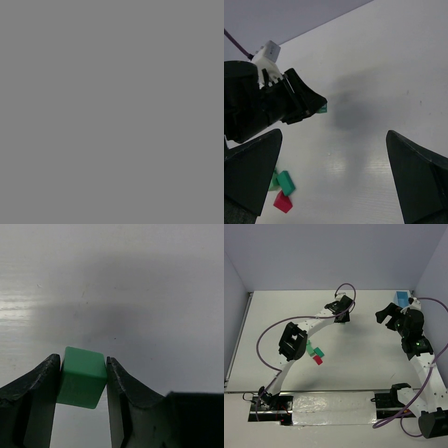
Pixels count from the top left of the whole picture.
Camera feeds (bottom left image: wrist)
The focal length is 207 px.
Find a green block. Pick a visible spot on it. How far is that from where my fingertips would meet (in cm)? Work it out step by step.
Where the fingertips would meet: at (82, 360), depth ≈ 14.9 cm
Green block: at (81, 376), depth ≈ 13.0 cm
Forward = object depth − fingertip depth = 13.0 − 14.9 = -1.9 cm
Right of the fingertips ≈ 0.0 cm
Down from the fingertips ≈ 0.8 cm
Distance = √(forward² + right² + down²) = √((-1.9)² + 0.0² + 0.8²) = 2.1 cm
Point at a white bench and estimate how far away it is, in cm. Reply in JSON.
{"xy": [159, 288], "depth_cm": 20.4}
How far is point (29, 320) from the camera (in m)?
0.19
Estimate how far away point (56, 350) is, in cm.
19.8
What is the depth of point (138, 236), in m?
0.19
